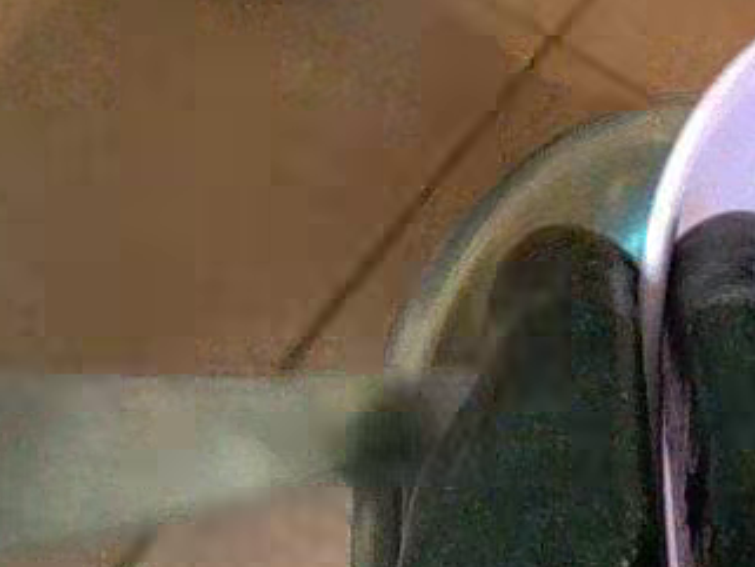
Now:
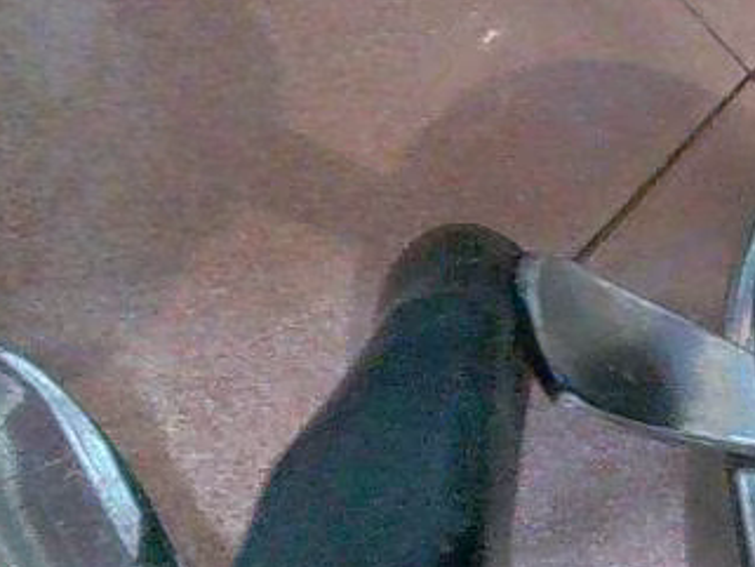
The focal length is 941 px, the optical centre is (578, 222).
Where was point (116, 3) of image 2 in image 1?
out of view
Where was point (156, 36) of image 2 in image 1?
out of view
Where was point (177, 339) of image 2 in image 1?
out of view
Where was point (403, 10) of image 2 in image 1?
[77, 110]
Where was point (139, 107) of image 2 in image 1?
out of view
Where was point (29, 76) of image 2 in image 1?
out of view
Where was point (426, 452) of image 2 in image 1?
on the gripper
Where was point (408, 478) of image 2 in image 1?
on the gripper
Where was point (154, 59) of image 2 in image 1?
out of view
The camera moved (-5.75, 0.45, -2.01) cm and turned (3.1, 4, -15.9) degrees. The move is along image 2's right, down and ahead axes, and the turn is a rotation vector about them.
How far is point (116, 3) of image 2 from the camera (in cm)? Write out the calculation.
In image 1: out of view, so can't triangulate
Depth ≈ 14.0 cm
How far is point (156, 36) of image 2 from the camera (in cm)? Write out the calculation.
In image 1: out of view, so can't triangulate
Depth ≈ 14.1 cm
